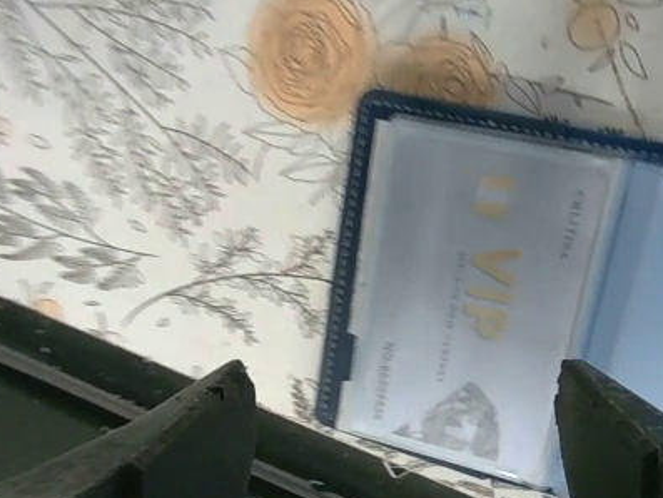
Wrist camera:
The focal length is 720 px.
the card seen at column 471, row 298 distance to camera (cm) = 19.4
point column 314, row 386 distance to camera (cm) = 23.2
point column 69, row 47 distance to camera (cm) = 24.9
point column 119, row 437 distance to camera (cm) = 10.5
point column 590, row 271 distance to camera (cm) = 17.8
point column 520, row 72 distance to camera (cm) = 18.9
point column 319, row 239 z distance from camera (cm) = 22.2
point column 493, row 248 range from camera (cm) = 18.9
